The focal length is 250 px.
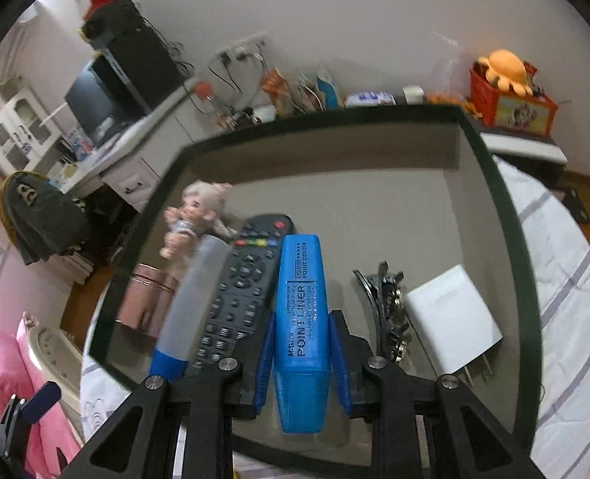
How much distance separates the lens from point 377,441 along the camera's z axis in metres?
0.04

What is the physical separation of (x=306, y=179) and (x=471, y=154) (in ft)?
0.48

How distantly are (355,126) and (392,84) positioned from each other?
2.854 feet

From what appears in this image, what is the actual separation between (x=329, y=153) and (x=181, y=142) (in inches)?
33.94

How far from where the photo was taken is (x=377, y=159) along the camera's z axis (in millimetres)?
202

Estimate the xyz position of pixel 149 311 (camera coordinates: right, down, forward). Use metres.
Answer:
(-0.112, 0.053, 0.160)

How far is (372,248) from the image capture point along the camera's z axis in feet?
0.54

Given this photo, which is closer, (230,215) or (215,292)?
(215,292)

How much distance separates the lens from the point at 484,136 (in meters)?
0.59

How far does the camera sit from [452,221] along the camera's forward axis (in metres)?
0.15

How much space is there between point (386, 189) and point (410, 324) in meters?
0.11

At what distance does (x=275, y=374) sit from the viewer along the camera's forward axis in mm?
95

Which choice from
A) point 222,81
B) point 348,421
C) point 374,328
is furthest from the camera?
point 222,81

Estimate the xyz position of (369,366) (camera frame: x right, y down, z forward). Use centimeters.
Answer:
(2.5, 4.2, 7.2)

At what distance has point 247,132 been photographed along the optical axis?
218 mm

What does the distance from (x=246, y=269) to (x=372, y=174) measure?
0.430 feet

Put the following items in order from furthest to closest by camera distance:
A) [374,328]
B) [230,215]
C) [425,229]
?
[230,215]
[425,229]
[374,328]

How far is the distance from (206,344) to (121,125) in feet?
4.11

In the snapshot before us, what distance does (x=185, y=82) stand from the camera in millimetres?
837

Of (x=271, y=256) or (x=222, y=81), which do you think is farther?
(x=222, y=81)

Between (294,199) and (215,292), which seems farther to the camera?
(294,199)

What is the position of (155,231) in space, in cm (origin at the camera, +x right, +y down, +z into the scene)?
(-13.5, -0.9, 21.2)

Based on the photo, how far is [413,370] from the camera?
0.11 metres
